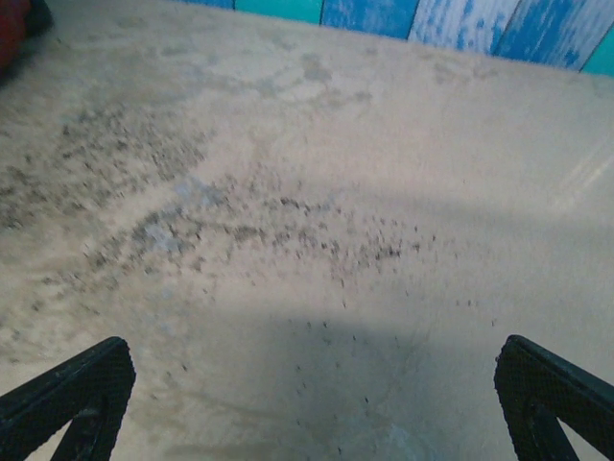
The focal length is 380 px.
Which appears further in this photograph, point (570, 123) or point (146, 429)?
point (570, 123)

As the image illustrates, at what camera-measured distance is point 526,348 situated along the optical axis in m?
0.08

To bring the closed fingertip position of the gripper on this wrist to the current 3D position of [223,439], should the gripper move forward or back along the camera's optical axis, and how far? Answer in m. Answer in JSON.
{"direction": "forward", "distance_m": 0.054}

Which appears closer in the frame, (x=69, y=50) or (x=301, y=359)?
(x=301, y=359)

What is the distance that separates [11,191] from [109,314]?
0.10 meters

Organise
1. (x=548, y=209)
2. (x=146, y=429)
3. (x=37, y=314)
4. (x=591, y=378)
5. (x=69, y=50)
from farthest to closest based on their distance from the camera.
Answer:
(x=69, y=50), (x=548, y=209), (x=37, y=314), (x=146, y=429), (x=591, y=378)

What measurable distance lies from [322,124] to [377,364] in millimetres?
180

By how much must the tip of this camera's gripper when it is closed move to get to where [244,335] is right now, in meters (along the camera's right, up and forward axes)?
(-0.031, -0.018, 0.082)

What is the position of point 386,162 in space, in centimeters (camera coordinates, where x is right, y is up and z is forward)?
(5.6, 4.6, 26.5)

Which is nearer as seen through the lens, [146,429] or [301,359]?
[146,429]

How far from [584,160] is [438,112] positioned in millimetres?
119

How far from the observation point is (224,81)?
1.005ft

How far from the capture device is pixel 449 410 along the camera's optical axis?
166 millimetres

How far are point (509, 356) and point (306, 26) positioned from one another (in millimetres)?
383

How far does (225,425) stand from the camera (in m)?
0.15

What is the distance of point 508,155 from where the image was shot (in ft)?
0.94

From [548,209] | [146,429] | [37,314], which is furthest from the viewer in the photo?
[548,209]

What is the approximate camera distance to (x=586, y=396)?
0.06 meters

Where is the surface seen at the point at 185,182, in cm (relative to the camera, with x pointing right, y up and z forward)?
(-7.5, 2.8, 23.2)

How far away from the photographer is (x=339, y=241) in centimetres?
21.8

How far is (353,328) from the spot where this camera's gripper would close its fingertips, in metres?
0.09

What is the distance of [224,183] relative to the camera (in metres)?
0.24

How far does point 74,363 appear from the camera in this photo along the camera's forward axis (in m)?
0.08

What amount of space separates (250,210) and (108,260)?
0.264 ft

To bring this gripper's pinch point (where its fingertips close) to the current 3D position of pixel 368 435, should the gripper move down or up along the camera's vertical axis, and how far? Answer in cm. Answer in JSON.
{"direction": "down", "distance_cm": 5.4}

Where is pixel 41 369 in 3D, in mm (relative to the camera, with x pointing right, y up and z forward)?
(-113, -60, 158)

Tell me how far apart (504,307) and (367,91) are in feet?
0.67
